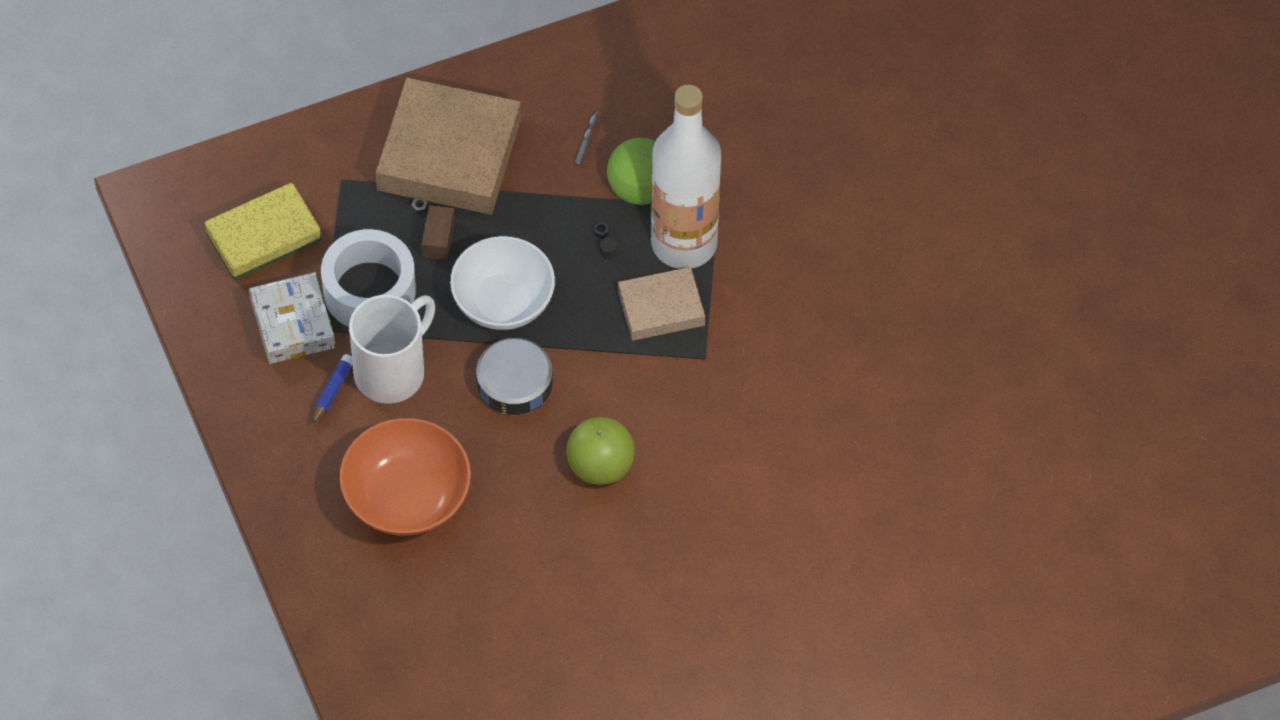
The mug at 389,346 — depth?
A. 17 feet
B. 31 feet
C. 101 feet
D. 56 feet
Answer:
A
The bottle at 685,186 — depth?
A. 17 feet
B. 27 feet
C. 6 feet
D. 10 feet
Answer:
A
The spot at pixel 263,330 — depth?
A. 4 feet
B. 9 feet
C. 2 feet
D. 17 feet
Answer:
D
The can at 514,376 — depth?
A. 5 feet
B. 9 feet
C. 17 feet
D. 31 feet
Answer:
C
The box at 292,318 — depth?
A. 17 feet
B. 11 feet
C. 38 feet
D. 25 feet
Answer:
A
The spot at pixel 259,314 — depth?
A. 28 feet
B. 17 feet
C. 47 feet
Answer:
B
In this picture, how far from the camera is the spot at pixel 373,355?
A. 9 feet
B. 32 feet
C. 16 feet
D. 4 feet
Answer:
C
Given the spot at pixel 417,57 and the spot at pixel 985,185, return the one closer to the camera.
A. the spot at pixel 985,185
B. the spot at pixel 417,57
Answer:
A
